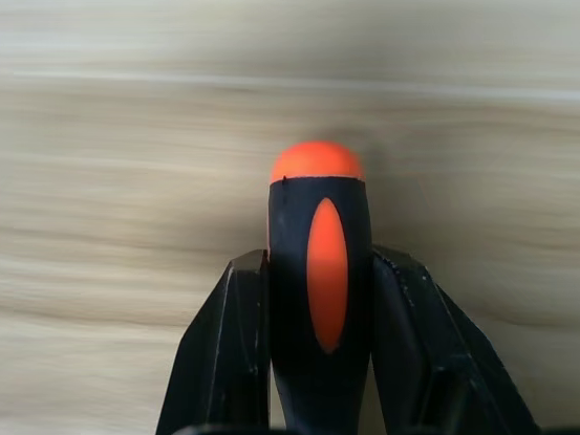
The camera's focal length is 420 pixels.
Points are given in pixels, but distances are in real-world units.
Find the distance between the spot at pixel column 258, row 94 and the spot at pixel column 185, row 387. approximately 3.9 inches
Please report the distance between the lens and the spot at pixel column 293, row 384. approximately 3.5 inches
Work out whether the spot at pixel column 185, row 387 or the spot at pixel column 330, row 334 is the more distant one. the spot at pixel column 330, row 334
Where along the depth axis is the spot at pixel column 152, row 99, counting from the camera? approximately 5.3 inches
depth from camera for the spot at pixel column 281, row 80 approximately 5.4 inches
